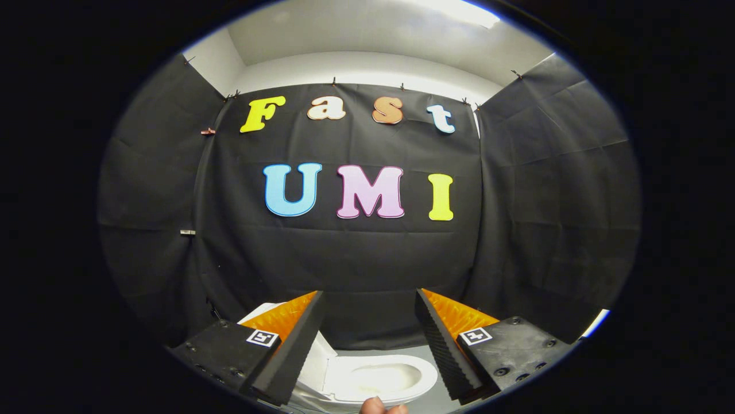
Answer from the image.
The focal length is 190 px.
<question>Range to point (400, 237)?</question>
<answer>Around 973 mm.</answer>
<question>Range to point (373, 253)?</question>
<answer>Around 945 mm.</answer>
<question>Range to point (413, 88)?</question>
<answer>Around 1144 mm.</answer>
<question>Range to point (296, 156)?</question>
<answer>Around 943 mm.</answer>
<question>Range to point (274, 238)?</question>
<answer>Around 870 mm.</answer>
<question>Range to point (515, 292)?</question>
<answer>Around 709 mm.</answer>
